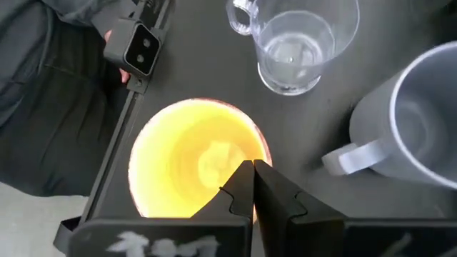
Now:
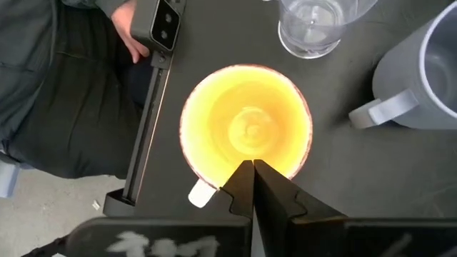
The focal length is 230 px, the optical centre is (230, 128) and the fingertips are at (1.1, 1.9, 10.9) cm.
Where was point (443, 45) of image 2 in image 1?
[419, 94]
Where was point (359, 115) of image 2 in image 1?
[330, 159]
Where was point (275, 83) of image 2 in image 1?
[238, 121]
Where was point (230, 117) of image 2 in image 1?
[199, 150]
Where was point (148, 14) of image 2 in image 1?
[124, 38]
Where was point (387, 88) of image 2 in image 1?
[363, 132]
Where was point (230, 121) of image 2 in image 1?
[198, 155]
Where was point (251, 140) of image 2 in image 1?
[218, 178]
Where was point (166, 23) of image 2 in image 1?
[143, 48]
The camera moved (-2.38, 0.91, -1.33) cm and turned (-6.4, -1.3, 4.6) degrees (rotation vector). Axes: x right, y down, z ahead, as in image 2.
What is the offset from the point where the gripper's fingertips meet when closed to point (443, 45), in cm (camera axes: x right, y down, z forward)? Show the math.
In image 1: (419, 94)
Lens distortion: small, but there's too little parallax to triangulate reliably
Estimated depth ≈ 19.9 cm
Right of the camera ≈ 18.7 cm
Down from the camera ≈ -7.3 cm
Offset = (right, down, depth) - fingertips = (18.7, -7.3, 19.9) - (1.1, 1.9, 10.9) = (17.6, -9.2, 9.0) cm
Between the fingers? no
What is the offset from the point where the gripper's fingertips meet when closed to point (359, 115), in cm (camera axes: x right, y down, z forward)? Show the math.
In image 1: (330, 159)
Lens distortion: small
With the camera's turn undone = (330, 159) rotated by (6.4, 1.3, -4.6) degrees = (337, 125)
Shift in x = 337 - 359 = -22 px
Pixels from centre = 337 - 230 = 107 px
Depth = (focal length * move right - pixels from centre * move ahead) / shift = (230 * (-2.38) - 107 * (-1.33)) / (-22) = (-547.4 - (-142.31)) / (-22) = -405.09 / (-22) = 18.4 cm
Right of the camera ≈ 10.5 cm
Down from the camera ≈ -1.1 cm
Offset = (right, down, depth) - fingertips = (10.5, -1.1, 18.4) - (1.1, 1.9, 10.9) = (9.4, -3.0, 7.5) cm
Between the fingers? no
